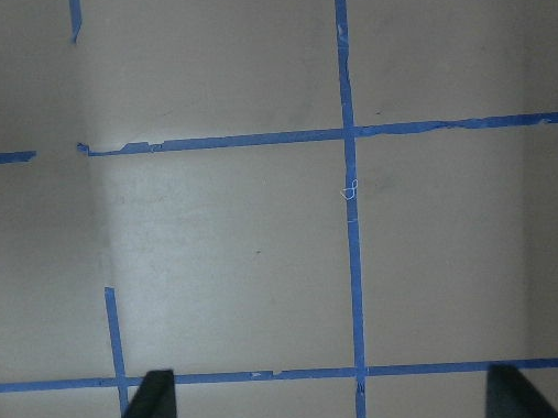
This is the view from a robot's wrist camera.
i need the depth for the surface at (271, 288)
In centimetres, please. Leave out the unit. 50.7
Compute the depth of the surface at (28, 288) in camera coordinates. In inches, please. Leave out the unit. 20.7
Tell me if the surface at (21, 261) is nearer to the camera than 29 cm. no
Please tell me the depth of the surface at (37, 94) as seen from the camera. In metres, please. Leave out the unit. 0.486
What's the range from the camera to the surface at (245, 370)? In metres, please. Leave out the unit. 0.526
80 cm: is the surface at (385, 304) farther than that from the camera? no
